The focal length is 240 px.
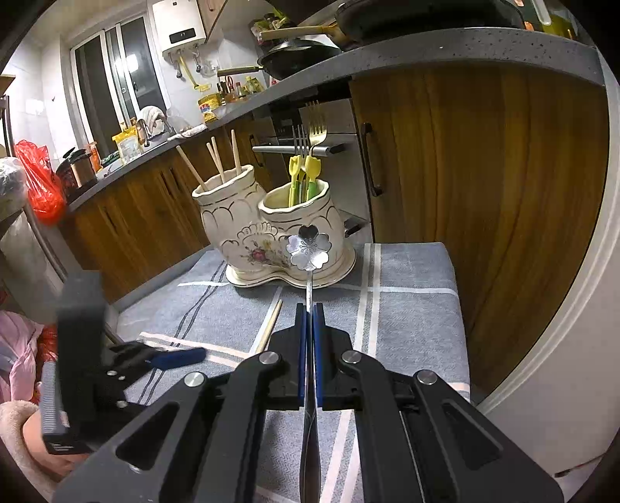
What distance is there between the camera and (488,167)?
0.233m

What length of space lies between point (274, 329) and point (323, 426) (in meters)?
0.127

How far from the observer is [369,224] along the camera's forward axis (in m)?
0.547

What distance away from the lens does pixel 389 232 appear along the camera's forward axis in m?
0.500

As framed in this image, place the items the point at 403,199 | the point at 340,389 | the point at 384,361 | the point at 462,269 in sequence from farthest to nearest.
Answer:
the point at 403,199
the point at 462,269
the point at 384,361
the point at 340,389

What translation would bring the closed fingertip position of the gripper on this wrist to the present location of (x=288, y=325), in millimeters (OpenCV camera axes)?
(-22, 45, 132)

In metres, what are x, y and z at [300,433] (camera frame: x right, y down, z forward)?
(-0.005, 0.150, 0.157)

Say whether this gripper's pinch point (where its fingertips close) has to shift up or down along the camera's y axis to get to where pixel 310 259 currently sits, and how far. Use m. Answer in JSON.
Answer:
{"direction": "up", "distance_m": 0.033}

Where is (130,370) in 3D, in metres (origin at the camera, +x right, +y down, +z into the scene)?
(-0.144, 0.095, 0.138)

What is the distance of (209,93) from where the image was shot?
4.347 feet

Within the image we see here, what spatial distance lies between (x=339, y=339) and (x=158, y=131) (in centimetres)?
182.5

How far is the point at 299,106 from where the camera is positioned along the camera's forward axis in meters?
0.541

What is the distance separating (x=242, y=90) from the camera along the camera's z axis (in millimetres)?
1274

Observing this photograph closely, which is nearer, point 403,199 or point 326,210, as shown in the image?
point 326,210

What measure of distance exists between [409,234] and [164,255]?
1.359 m

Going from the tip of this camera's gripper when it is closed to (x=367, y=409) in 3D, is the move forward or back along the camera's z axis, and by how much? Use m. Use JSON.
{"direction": "back", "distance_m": 0.076}

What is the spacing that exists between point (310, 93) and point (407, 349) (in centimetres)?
73.0

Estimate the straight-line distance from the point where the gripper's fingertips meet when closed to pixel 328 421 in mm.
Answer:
109

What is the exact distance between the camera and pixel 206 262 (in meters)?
0.418

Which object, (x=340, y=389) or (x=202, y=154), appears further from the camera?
(x=202, y=154)

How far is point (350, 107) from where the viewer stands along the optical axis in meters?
0.391

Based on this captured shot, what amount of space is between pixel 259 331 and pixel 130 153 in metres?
1.764

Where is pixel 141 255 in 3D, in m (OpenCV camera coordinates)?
(-0.998, 0.007, 1.188)

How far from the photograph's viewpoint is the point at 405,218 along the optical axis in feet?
1.425

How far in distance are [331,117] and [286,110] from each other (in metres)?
0.201

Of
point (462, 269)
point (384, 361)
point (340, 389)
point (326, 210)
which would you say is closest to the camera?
point (340, 389)

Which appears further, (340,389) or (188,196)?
(188,196)
